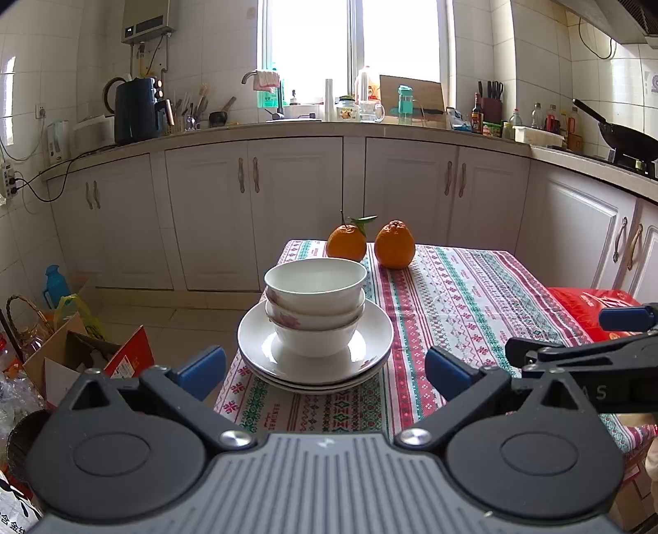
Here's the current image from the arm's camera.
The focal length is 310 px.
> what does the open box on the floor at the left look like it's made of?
cardboard
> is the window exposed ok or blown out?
blown out, nearly pure white
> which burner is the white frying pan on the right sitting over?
the pan is black, not white; it's over the gas stove at right
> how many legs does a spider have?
eight
> How far from the camera would you say the spot at pixel (227, 178) is (centimetres)? No need to be exact.
115
